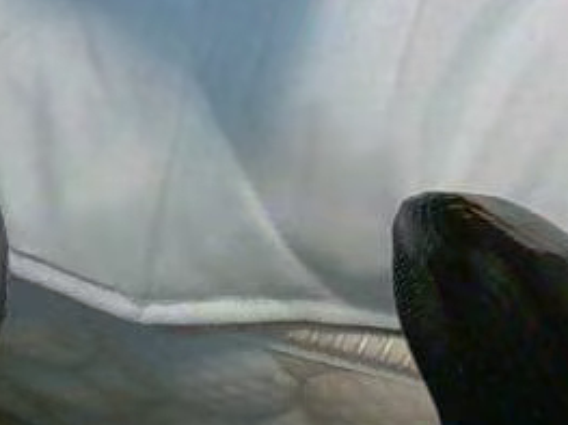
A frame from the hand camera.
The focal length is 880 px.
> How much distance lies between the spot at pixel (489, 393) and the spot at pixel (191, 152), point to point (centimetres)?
14.5
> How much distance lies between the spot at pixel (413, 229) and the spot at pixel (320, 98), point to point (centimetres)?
11.5
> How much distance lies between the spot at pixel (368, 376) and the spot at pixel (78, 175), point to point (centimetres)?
10.0
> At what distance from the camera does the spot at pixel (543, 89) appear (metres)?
0.209
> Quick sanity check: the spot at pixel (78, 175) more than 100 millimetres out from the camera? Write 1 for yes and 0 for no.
1
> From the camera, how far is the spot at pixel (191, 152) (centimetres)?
22.2
